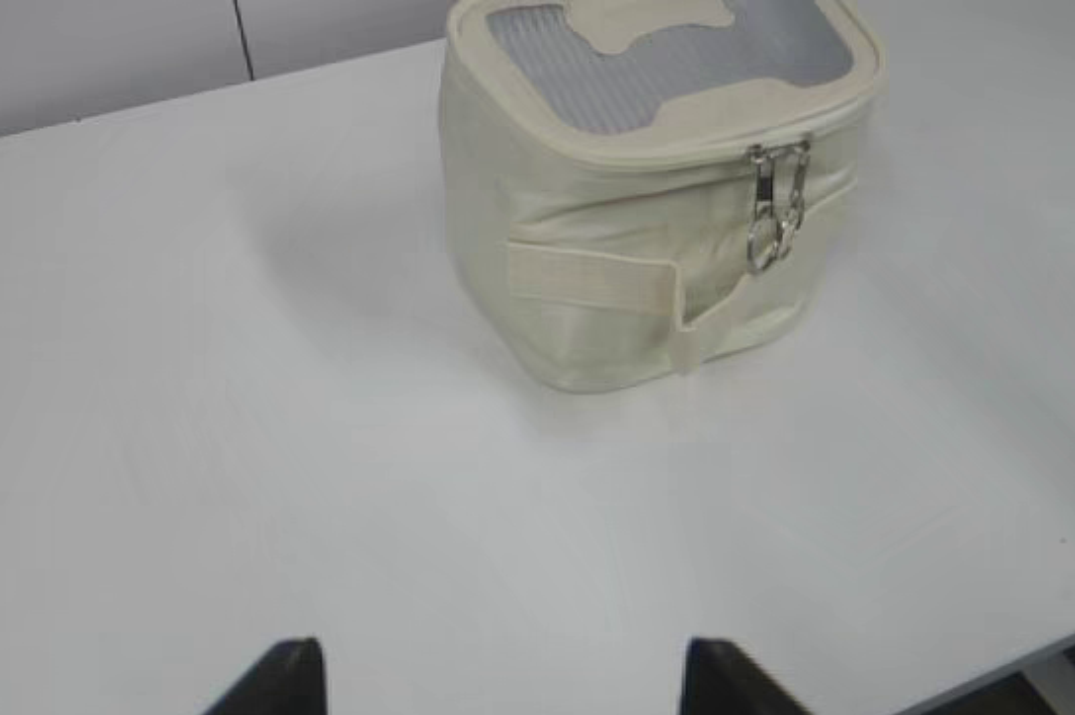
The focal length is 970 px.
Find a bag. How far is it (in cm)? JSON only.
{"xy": [657, 186], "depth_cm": 37.5}
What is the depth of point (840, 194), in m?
0.430
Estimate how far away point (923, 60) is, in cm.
66.8
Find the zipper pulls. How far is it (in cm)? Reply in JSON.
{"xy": [775, 200], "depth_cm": 40.9}
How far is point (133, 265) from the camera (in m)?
0.544
